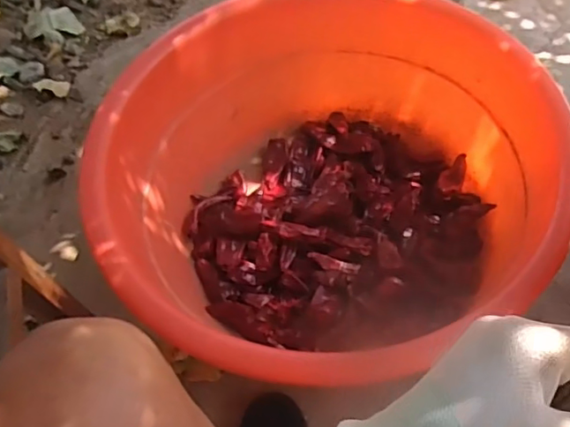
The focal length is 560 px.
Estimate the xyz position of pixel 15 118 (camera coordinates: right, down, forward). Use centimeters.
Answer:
(-45.1, -15.6, 104.3)

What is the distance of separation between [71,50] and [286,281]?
0.656m

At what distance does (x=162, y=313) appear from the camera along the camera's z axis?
0.572 metres

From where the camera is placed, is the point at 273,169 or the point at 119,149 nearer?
the point at 119,149

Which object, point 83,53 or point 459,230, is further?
point 83,53

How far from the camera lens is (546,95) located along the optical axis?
0.686 m

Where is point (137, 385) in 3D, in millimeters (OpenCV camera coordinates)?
(-79, 93, 309)

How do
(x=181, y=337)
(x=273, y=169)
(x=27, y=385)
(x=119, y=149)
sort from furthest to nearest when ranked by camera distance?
(x=273, y=169) > (x=119, y=149) > (x=181, y=337) > (x=27, y=385)

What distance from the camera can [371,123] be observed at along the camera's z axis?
930 millimetres

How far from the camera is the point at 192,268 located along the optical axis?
81.8cm

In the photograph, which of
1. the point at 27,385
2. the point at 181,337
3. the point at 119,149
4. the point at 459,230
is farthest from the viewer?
the point at 459,230

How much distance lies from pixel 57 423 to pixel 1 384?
0.044 metres

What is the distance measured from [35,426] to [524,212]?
60.7 centimetres

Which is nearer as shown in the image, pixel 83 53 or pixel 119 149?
pixel 119 149

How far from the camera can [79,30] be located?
3.820ft

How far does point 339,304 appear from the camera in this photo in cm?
75.3

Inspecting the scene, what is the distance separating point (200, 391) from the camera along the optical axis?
759 mm

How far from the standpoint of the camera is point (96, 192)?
0.672 meters

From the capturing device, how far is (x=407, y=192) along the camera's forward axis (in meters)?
0.826

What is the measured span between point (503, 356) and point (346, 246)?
1.891 feet

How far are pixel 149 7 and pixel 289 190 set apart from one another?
0.559 metres

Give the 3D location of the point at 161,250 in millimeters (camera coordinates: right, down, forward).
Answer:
(-158, 50, 760)

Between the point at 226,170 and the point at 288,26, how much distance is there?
23.8cm
